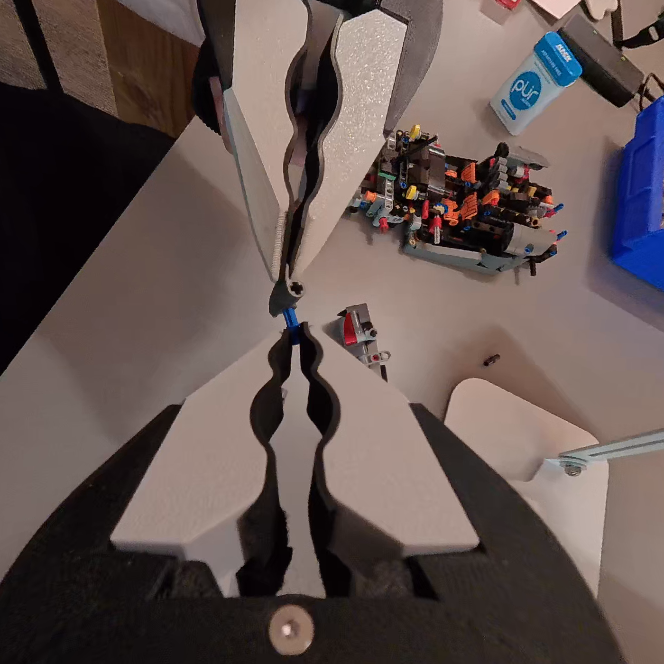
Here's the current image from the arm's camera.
Can you tell if point [620, 240] is closer to the camera than the small grey-red assembly at [357, 325]? Yes or no?
no
At what distance from the camera does the blue-white container at [535, 83] appear? Answer in a sentence.
It's 43.5 centimetres away.
Between point [452, 476] and the part-built model at [461, 206], which is further from where the shot was taken? Tell me briefly.
the part-built model at [461, 206]
Tell me if point [491, 536] is beyond 9 centimetres from the camera. Yes or no?
no
In this image, which is closer: point [563, 382] or point [45, 353]? Tell me briefly.
point [45, 353]
So is point [17, 163] further from the camera than 70 centimetres, would you say? Yes or no?
no
How far is it from the part-built model at [461, 206] over to the small grey-red assembly at [357, 325]? Tell me briefly.
Roughly 17.7 centimetres.
how far apart point [620, 240] and the blue-white container at [535, 83]
Tell me briefly.
Looks like 18.7 centimetres.
